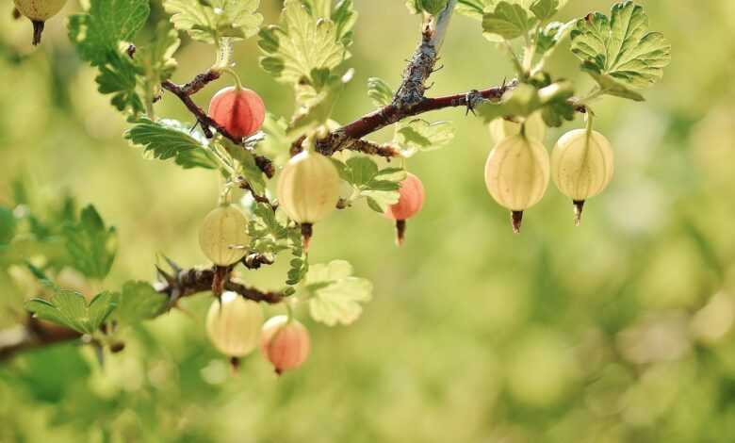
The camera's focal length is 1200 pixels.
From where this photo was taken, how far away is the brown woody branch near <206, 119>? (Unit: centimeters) Estimated at 27.4 centimeters.
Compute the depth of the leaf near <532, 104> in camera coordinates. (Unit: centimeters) It's about 24.6 centimeters away.
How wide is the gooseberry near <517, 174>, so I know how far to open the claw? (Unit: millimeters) Best guess: 14 millimeters.
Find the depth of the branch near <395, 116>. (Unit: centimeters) It's 28.0 centimeters away.
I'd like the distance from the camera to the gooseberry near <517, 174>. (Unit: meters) Roughly 0.269 meters from the viewpoint.
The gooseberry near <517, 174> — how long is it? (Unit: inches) Roughly 0.9 inches.
